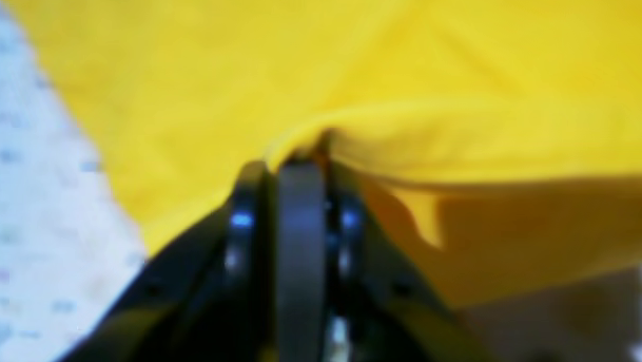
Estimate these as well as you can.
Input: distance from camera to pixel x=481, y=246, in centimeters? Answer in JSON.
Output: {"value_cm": 14.0}
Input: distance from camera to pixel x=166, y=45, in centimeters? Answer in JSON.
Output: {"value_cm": 24.1}
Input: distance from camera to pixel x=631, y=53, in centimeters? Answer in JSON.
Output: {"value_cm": 13.9}
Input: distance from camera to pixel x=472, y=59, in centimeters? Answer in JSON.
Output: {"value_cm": 16.0}
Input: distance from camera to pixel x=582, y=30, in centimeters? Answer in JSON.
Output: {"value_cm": 14.6}
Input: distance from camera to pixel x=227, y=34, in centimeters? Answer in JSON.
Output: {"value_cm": 22.0}
